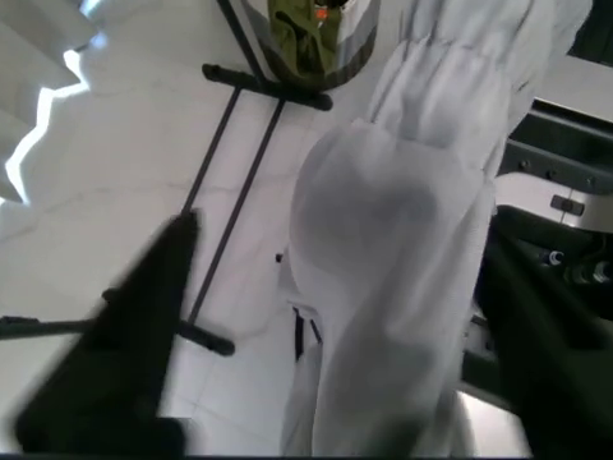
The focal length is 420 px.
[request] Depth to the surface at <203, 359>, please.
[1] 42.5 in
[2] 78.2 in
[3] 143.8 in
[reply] [1]
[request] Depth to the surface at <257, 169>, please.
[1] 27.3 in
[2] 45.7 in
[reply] [2]
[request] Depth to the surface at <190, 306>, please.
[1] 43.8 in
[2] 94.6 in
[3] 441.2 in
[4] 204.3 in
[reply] [1]
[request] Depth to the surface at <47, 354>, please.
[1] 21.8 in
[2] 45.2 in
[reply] [2]
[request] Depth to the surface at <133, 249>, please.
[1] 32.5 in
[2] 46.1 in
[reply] [2]
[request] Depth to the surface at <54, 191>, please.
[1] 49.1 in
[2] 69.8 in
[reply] [1]
